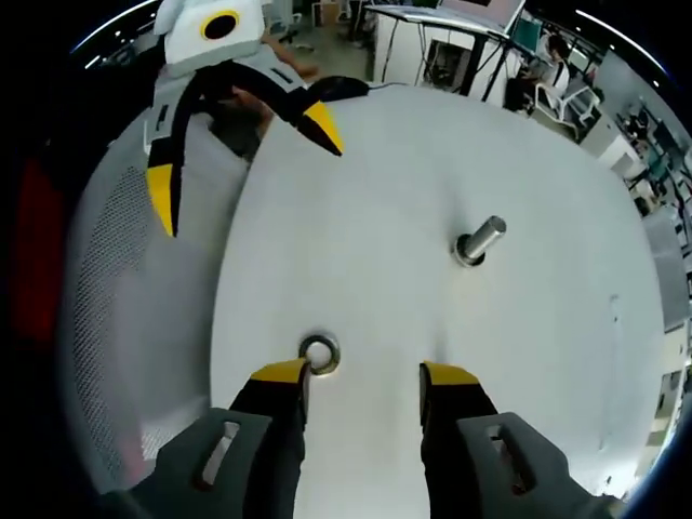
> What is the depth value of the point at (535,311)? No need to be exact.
It's about 20 cm away.
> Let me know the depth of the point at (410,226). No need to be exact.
Maybe 23 cm.
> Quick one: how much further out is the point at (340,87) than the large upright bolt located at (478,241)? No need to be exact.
Roughly 13 cm farther from the camera.
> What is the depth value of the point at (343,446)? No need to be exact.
16 cm, roughly.
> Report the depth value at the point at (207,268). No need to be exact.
I'd estimate 22 cm.
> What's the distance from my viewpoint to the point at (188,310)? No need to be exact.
19 cm from the camera.
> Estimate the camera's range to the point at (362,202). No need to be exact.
Roughly 24 cm.
